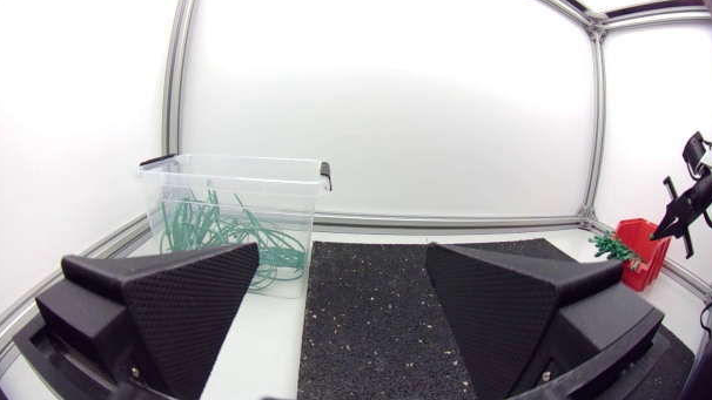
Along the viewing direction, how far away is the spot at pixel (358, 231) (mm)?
about 619 millimetres

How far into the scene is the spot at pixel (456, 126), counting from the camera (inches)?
about 24.3 inches

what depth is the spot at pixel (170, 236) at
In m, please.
about 0.309 metres

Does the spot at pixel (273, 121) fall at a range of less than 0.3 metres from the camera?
nope

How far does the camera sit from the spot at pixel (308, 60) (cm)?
about 53.8 centimetres

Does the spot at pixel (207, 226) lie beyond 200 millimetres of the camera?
yep

